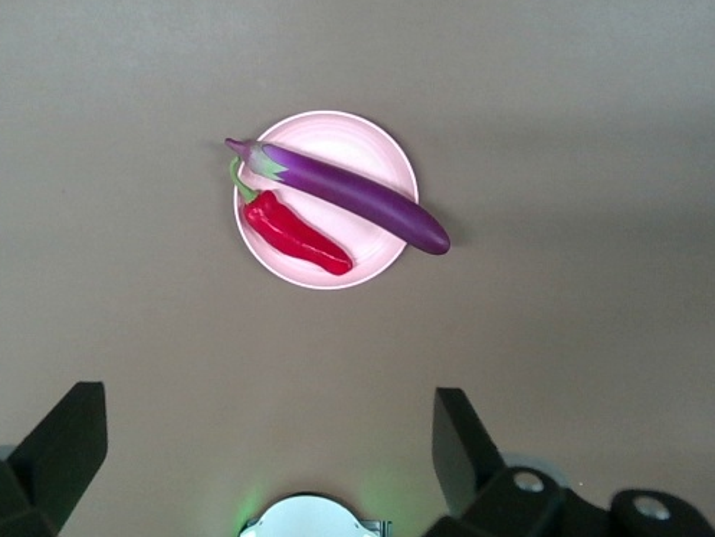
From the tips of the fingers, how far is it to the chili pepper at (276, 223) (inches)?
17.3in.

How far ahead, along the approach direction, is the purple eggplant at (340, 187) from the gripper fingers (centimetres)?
40.6cm.

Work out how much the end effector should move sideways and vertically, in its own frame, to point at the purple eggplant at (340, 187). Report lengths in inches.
1.8in right, 1.9in up.

